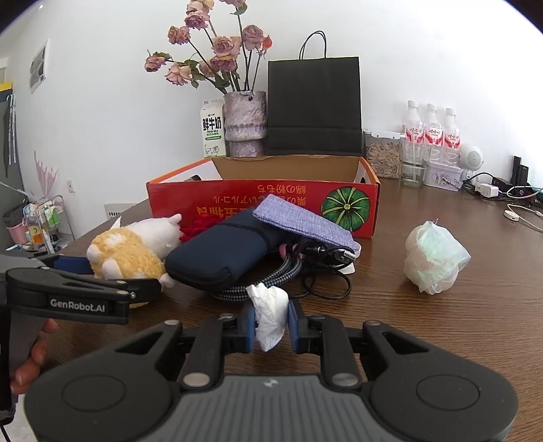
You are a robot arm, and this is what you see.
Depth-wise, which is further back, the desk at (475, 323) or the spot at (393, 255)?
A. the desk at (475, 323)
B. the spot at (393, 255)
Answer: B
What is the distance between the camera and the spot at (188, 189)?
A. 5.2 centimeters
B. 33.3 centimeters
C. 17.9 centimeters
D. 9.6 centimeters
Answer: B
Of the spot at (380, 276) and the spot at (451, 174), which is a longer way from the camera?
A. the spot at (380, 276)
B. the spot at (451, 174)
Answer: B
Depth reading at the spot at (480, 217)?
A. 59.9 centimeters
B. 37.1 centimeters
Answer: B
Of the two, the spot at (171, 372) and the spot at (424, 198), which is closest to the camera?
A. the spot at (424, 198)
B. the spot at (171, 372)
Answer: B
